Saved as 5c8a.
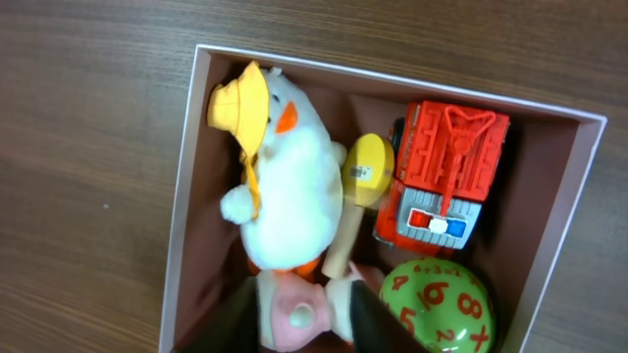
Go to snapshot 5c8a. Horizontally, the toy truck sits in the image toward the right.
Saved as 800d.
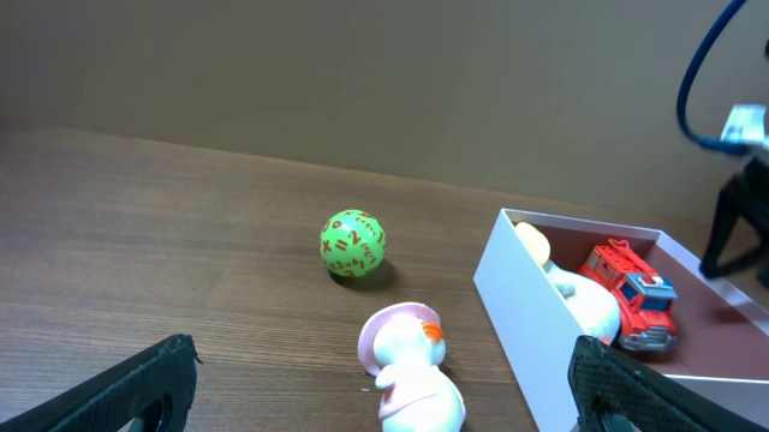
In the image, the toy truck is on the right.
